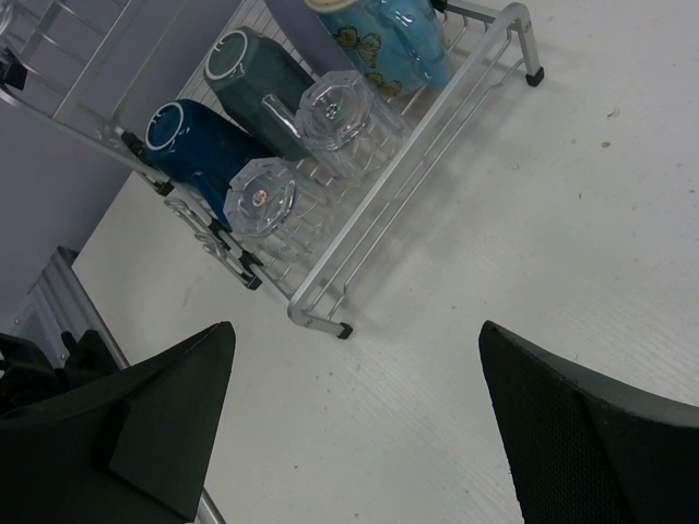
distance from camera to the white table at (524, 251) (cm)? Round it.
36 cm
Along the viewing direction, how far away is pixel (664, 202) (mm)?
317 mm
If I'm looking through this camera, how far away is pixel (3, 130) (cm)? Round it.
57 cm
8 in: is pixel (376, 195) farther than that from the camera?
Yep
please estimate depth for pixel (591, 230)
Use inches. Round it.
13 in
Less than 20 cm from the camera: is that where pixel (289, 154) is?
Nope
